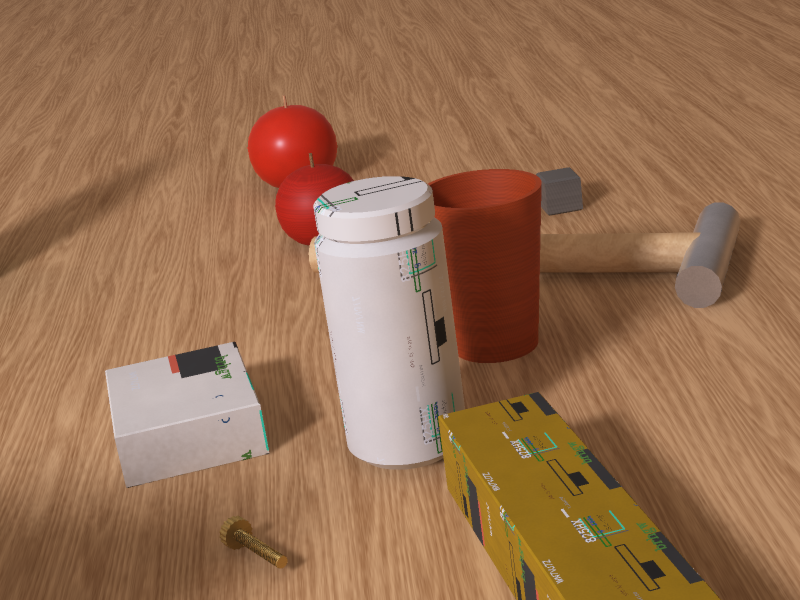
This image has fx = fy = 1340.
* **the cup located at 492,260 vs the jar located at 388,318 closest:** The jar.
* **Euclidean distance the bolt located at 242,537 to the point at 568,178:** 45.3 centimetres.
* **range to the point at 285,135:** 107.0 centimetres.
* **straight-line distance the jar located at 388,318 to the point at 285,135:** 48.3 centimetres.
